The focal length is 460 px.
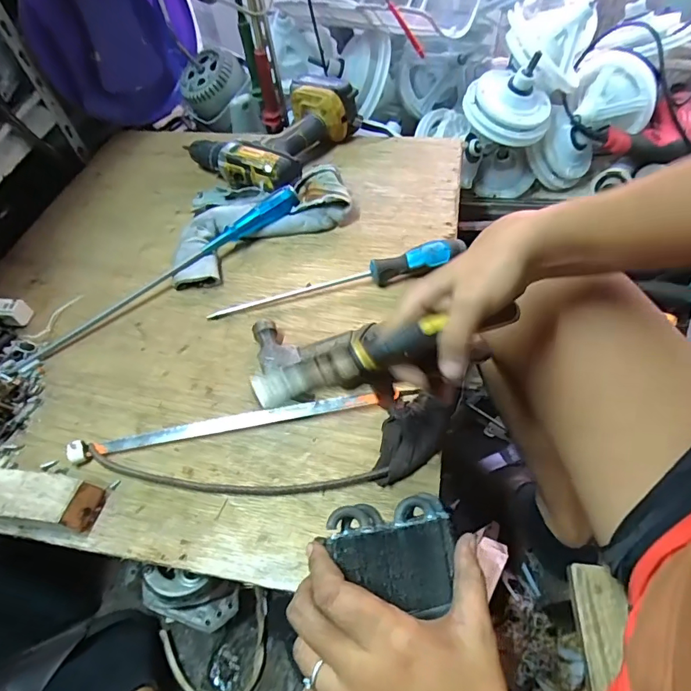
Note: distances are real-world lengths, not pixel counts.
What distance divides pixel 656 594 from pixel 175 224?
64.7cm

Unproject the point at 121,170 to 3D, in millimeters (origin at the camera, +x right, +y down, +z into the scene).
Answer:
(-353, -275, 716)

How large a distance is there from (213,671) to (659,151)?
1072mm

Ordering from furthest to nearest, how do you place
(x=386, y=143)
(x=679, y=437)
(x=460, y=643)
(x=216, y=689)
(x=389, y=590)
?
(x=386, y=143) → (x=216, y=689) → (x=679, y=437) → (x=389, y=590) → (x=460, y=643)

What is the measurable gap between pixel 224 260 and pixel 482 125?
49.1 cm

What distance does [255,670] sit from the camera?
593 millimetres

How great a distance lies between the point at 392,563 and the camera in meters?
0.27

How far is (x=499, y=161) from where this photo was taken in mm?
821

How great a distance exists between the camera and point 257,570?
1.212ft

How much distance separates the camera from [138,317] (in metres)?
0.53

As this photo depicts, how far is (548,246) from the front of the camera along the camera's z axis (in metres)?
0.31

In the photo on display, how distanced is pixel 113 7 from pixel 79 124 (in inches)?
7.52

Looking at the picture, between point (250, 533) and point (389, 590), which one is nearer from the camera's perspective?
point (389, 590)

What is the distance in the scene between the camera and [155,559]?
0.38m

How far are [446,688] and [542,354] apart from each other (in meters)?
0.27

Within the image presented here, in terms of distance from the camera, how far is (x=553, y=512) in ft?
1.81

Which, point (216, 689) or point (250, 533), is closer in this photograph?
point (250, 533)

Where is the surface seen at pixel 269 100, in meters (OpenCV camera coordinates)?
(-0.118, -0.377, 0.700)

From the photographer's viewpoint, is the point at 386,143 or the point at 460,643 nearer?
the point at 460,643

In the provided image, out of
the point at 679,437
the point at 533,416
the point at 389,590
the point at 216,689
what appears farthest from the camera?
the point at 216,689

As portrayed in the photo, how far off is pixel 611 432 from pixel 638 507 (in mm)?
68

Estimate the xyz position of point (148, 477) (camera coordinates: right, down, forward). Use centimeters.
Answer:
(-18.1, 12.0, 41.6)

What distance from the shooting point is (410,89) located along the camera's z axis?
0.82 m
